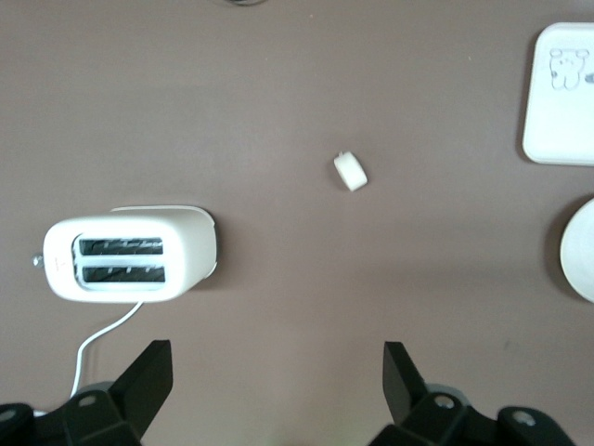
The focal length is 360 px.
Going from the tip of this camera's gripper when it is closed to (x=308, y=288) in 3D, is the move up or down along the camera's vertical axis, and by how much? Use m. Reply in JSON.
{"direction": "down", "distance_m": 0.052}

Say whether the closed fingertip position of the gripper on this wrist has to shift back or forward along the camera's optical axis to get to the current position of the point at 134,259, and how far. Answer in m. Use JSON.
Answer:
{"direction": "forward", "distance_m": 0.375}

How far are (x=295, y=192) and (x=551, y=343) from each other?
542 mm

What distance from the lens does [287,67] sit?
0.622 meters

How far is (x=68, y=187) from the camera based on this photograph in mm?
683

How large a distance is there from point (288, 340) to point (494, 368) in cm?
38.8

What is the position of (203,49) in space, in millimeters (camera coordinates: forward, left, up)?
(629, 169, 312)

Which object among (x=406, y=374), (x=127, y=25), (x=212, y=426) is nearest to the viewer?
(x=406, y=374)

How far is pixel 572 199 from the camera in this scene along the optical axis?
0.615m

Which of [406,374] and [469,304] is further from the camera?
[469,304]

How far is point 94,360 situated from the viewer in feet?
2.392

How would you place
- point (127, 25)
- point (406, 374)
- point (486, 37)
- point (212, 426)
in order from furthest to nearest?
1. point (212, 426)
2. point (127, 25)
3. point (486, 37)
4. point (406, 374)

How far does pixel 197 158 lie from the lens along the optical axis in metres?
0.656

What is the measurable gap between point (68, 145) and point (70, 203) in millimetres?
111

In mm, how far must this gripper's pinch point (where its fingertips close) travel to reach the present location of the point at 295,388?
595

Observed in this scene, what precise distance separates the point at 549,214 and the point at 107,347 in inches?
34.40

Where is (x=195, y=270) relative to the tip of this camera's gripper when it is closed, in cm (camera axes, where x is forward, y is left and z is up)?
(40.2, 15.4, -0.7)

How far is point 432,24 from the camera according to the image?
0.595 m

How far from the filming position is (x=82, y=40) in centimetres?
64.4

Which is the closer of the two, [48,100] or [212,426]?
[48,100]

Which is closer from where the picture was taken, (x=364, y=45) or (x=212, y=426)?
(x=364, y=45)

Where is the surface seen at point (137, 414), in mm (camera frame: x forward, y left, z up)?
(122, 55, -64)

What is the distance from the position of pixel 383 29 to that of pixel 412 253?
388mm

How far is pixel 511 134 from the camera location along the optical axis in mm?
608

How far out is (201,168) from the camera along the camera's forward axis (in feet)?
2.159

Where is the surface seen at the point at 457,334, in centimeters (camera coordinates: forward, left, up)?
(66.2, -29.1, -20.0)

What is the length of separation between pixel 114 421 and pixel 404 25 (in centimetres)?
67.4
